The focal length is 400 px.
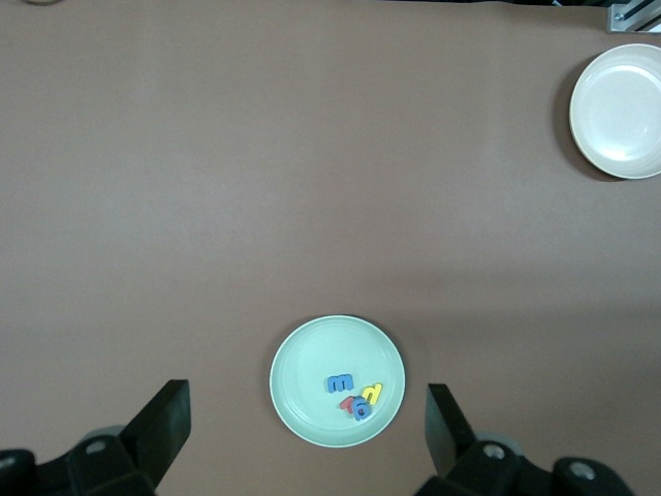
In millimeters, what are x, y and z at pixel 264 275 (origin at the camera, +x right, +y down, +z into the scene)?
(-104, 34, 604)

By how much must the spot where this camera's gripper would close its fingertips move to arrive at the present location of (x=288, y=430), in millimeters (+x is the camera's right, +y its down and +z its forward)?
(-59, 212, 450)

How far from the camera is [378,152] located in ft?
1.99

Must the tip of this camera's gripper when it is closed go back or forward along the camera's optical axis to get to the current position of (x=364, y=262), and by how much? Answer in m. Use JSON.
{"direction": "forward", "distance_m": 0.447}

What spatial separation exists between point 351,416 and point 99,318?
40.8 centimetres

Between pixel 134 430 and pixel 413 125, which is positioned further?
pixel 413 125

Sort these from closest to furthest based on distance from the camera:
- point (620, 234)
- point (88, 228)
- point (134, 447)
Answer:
point (134, 447)
point (88, 228)
point (620, 234)

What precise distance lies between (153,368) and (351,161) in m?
0.43

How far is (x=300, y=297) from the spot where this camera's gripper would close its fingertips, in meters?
0.45

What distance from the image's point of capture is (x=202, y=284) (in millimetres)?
600

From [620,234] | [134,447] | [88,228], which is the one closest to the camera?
[134,447]

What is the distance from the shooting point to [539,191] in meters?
0.62

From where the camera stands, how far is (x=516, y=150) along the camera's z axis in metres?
0.62

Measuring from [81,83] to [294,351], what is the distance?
506 millimetres

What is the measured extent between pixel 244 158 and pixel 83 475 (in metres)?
0.54

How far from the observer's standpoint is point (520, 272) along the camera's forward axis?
623 mm

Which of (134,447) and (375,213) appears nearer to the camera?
(134,447)

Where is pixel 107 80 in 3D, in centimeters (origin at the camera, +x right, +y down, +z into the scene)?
(-33.2, -25.3, 58.3)

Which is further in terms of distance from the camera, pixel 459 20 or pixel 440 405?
pixel 459 20

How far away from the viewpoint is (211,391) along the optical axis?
1.991ft

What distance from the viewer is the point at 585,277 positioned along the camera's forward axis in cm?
62.8

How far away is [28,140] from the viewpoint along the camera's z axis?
581 mm

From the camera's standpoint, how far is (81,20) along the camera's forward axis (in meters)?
0.58

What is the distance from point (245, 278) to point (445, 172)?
1.132 feet

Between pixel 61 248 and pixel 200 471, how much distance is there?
1.304 ft

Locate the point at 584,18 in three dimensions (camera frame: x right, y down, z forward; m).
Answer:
(0.386, -0.362, 0.613)

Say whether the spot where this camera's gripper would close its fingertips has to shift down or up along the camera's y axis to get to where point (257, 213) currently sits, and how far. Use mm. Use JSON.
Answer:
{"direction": "up", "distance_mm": 121}
